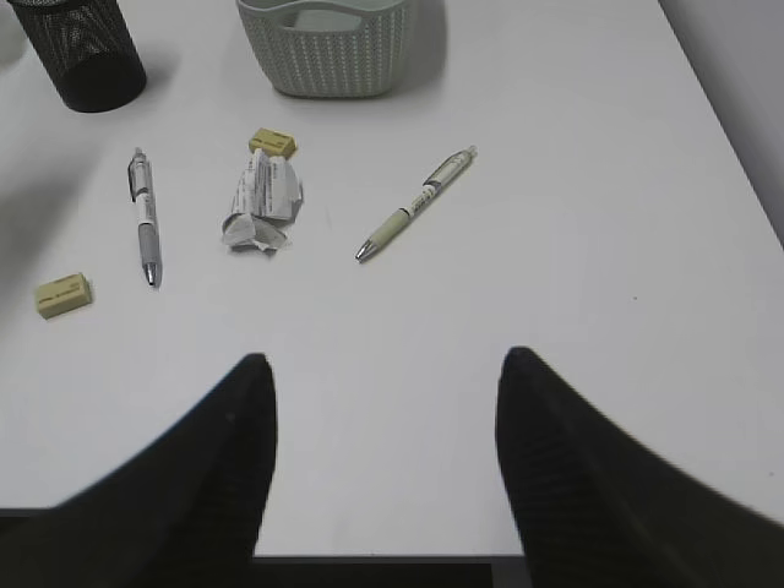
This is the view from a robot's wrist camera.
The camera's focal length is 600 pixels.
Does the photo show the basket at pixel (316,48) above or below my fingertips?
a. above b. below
a
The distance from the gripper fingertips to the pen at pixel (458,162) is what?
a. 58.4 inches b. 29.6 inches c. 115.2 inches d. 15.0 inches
d
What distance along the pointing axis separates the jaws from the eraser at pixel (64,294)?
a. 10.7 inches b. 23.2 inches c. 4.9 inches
a
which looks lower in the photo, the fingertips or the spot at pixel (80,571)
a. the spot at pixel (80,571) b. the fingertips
a
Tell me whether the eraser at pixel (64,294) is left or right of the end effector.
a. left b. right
a
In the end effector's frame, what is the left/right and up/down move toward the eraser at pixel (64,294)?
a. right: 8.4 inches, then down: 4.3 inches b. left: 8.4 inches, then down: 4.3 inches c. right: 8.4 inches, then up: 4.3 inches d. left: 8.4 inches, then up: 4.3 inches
b
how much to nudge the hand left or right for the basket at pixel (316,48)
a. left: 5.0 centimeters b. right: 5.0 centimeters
a
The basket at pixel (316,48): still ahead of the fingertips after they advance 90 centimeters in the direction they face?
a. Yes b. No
b
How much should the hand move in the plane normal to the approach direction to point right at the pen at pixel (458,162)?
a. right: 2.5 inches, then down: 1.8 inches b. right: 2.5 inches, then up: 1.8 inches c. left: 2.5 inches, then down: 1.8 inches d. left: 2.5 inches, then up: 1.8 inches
a
